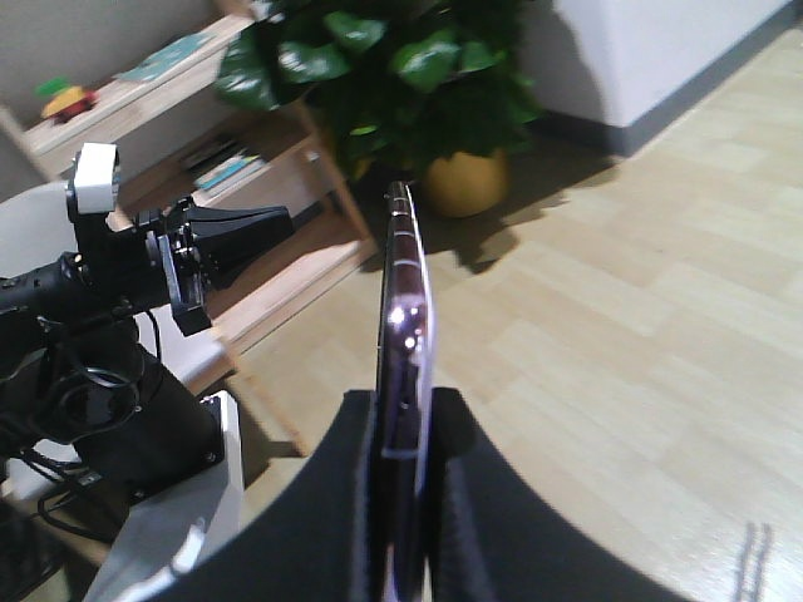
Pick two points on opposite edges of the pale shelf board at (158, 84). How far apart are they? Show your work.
Actual size ≈ 51.2 cm
Endpoints: (36, 156), (226, 45)
Size in the image = √((226 − 36)² + (156 − 45)²) = 220 px
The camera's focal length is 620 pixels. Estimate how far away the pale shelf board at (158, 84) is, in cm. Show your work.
Distance = focal length × actual size / size in the image = 620 × 51.2 / 220 = 144.3 cm
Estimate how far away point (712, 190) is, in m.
1.717
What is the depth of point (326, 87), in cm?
151.8
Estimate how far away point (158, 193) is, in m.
1.763
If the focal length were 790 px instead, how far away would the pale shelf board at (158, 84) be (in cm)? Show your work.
Distance = focal length × actual size / size in the image = 790 × 51.2 / 220 = 183.9 cm
